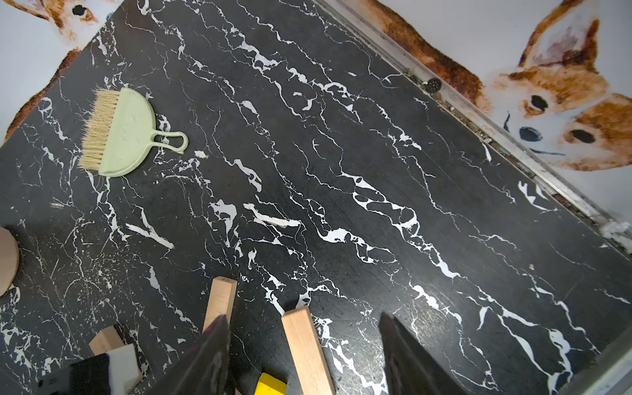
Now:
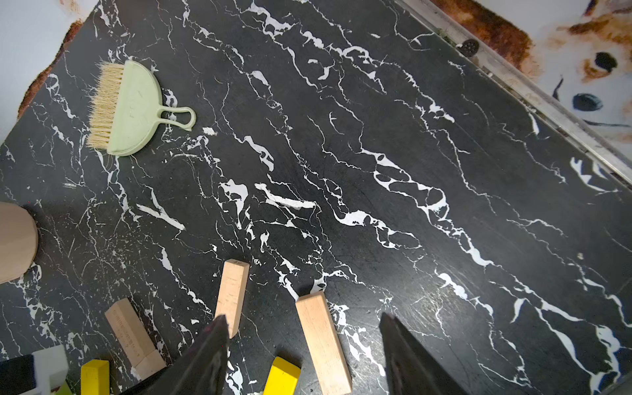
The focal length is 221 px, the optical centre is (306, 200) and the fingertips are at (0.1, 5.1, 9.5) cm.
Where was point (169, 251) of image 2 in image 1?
[157, 270]
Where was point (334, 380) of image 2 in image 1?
[319, 393]
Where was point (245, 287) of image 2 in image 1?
[232, 303]
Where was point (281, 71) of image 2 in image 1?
[268, 101]
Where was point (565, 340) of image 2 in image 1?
[524, 344]
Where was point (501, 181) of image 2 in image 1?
[462, 201]
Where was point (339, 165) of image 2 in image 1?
[322, 187]
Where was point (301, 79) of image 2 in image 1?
[287, 109]
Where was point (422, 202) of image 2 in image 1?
[396, 220]
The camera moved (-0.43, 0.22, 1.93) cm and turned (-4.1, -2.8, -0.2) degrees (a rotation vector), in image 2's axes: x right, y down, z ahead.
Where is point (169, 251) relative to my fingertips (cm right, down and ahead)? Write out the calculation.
Same point in image 1: (157, 270)
Lens distortion: small
Corrected for the turn = (157, 270) rotated by (4.1, 2.8, 0.2) degrees = (175, 251)
Shift in x = 175 - 169 = 6 px, too small to triangulate
Estimated depth: about 28.2 cm
Right of the camera: about -17.5 cm
Down from the camera: about 6.1 cm
From the fingertips = (right, down, depth) - fingertips = (-17.5, 6.1, 28.2) - (0.1, 5.1, 9.5) = (-17.6, 1.0, 18.7) cm
Would closing now pinch that exact spot? no
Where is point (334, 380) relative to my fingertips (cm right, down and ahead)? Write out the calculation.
Same point in image 1: (319, 393)
Lens distortion: small
Corrected for the turn = (319, 393) rotated by (4.1, 2.8, 0.2) degrees = (328, 367)
Shift in y = 367 - 380 = -13 px
Pixels from centre = 367 - 200 = 167 px
Depth = (focal length * move down - pixels from centre * move ahead) / shift = (221 * 0.22 - 167 * 1.93) / (-13) = (48.62 - 322.31) / (-13) = -273.69 / (-13) = 21.1 cm
Right of the camera: about 2.7 cm
Down from the camera: about 16.1 cm
From the fingertips = (right, down, depth) - fingertips = (2.7, 16.1, 21.1) - (0.1, 5.1, 9.5) = (2.6, 11.0, 11.6) cm
Would closing now pinch that exact spot? no
